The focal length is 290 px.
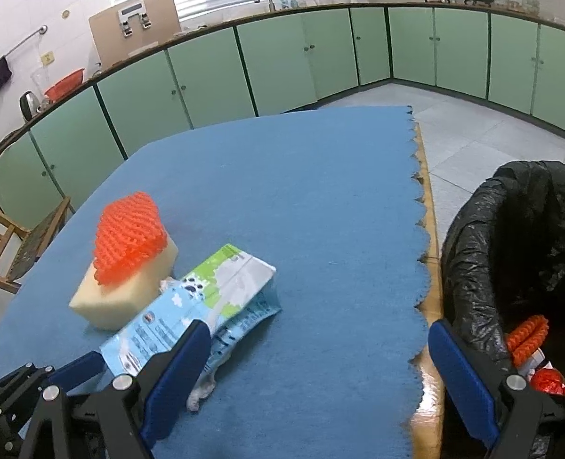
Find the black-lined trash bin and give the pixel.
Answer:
(555, 230)

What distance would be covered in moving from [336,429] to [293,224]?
16.9 centimetres

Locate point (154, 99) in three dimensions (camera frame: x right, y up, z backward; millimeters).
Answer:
(-745, 739, -1408)

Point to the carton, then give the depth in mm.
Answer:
[216, 301], 165 mm

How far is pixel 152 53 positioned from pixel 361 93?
159.1cm

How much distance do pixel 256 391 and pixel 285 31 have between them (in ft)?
6.498

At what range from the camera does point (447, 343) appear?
3.27 inches

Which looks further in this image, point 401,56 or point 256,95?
point 401,56

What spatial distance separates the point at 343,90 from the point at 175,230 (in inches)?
84.05

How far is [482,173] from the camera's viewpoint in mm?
1029

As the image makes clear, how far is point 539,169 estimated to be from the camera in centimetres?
19.1

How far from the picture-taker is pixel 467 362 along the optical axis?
0.070 meters

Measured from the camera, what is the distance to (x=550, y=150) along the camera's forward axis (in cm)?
104.9

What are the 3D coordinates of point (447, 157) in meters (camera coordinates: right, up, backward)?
(0.763, 0.353, -1.167)

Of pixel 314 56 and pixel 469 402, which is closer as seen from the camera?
pixel 469 402

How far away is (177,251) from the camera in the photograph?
26.4 cm

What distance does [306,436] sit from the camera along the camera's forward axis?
12.2cm

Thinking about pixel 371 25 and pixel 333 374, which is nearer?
pixel 333 374

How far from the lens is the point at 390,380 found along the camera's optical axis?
132 mm

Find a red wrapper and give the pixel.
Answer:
[550, 381]

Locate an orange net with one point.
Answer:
[527, 334]
